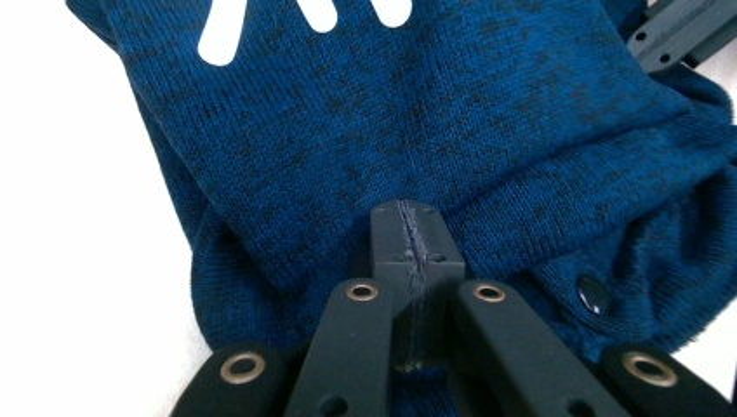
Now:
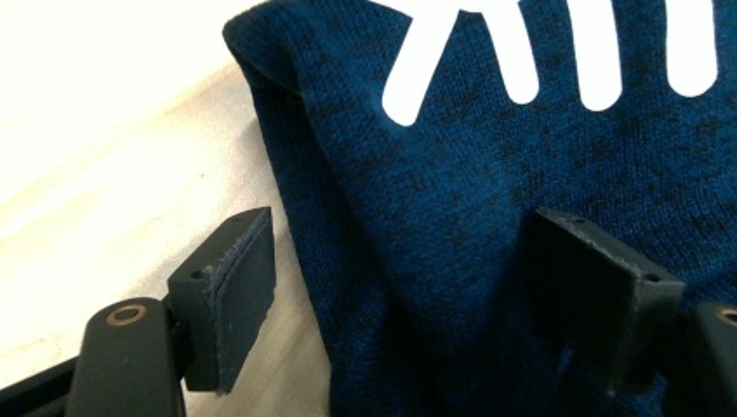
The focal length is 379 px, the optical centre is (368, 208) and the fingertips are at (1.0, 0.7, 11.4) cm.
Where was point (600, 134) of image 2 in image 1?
[406, 47]
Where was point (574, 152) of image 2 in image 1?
[390, 67]
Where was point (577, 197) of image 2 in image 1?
[403, 107]
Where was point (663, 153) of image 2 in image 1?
[484, 64]
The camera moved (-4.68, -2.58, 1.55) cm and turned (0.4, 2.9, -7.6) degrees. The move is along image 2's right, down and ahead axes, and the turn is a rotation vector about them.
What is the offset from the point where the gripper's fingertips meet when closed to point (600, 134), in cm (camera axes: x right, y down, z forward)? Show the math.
In image 1: (406, 47)
Lens distortion: small
With the camera's turn undone = (406, 47) rotated by (-0.4, -2.9, 7.6) degrees = (407, 56)
Parallax in x = 407 − 600 = -193 px
Pixels from centre = 407 − 368 = 39 px
Depth = (focal length × move right − pixels from centre × move ahead) ÷ parallax = (379 × (-4.68) − 39 × 1.55) ÷ (-193) = (-1773.72 − 60.45) ÷ (-193) = -1834.17 ÷ (-193) = 9.5 cm
Right of the camera = (x − centre x) × depth ÷ focal length = (600 − 368) × 9.5 ÷ 379 = 5.8 cm
Down from the camera = (y − centre y) × depth ÷ focal length = (134 − 208) × 9.5 ÷ 379 = -1.9 cm
Offset = (right, down, depth) − fingertips = (5.8, -1.9, 9.5) − (1.0, 0.7, 11.4) = (4.8, -2.6, -1.9) cm
Between the fingers? no
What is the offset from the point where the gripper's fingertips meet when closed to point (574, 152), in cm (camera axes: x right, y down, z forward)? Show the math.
In image 1: (390, 67)
Lens distortion: small
With the camera's turn undone = (390, 67) rotated by (-0.4, -2.9, 7.6) degrees = (389, 73)
Parallax in x = 389 − 574 = -185 px
Pixels from centre = 389 − 368 = 21 px
Depth = (focal length × move right − pixels from centre × move ahead) ÷ parallax = (379 × (-4.68) − 21 × 1.55) ÷ (-185) = (-1773.72 − 32.55) ÷ (-185) = -1806.27 ÷ (-185) = 9.8 cm
Right of the camera = (x − centre x) × depth ÷ focal length = (574 − 368) × 9.8 ÷ 379 = 5.3 cm
Down from the camera = (y − centre y) × depth ÷ focal length = (152 − 208) × 9.8 ÷ 379 = -1.4 cm
Offset = (right, down, depth) − fingertips = (5.3, -1.4, 9.8) − (1.0, 0.7, 11.4) = (4.3, -2.1, -1.6) cm
Between the fingers? no
